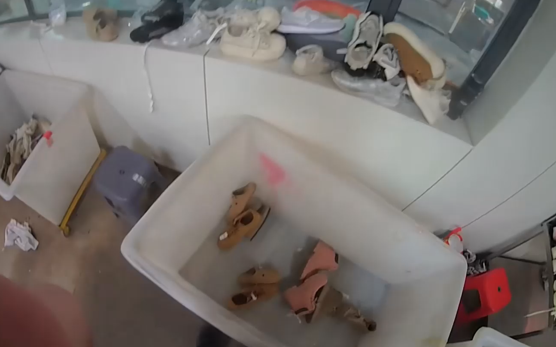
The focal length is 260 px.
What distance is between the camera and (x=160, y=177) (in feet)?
5.038

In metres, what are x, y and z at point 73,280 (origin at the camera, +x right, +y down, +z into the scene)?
(-1.403, 0.760, 1.295)

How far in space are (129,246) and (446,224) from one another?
1905mm

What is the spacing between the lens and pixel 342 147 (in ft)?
3.414

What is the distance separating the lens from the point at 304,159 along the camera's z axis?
114.8cm

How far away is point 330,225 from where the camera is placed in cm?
123.0

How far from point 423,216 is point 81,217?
2.417m

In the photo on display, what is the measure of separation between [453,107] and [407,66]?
352mm

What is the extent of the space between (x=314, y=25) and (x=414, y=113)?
0.518 meters

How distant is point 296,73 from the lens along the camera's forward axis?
3.020 feet

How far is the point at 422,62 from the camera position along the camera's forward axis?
2.499 feet

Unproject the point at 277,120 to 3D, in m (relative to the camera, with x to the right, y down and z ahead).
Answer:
(-0.003, -0.222, 1.089)

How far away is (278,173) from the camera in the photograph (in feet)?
4.164

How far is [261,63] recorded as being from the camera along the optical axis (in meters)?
0.930

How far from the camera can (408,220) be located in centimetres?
105.1

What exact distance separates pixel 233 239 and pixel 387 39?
4.092ft

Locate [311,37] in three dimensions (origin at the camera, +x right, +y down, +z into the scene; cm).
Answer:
(13.3, -53.2, 92.9)

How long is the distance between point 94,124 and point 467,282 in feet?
9.300
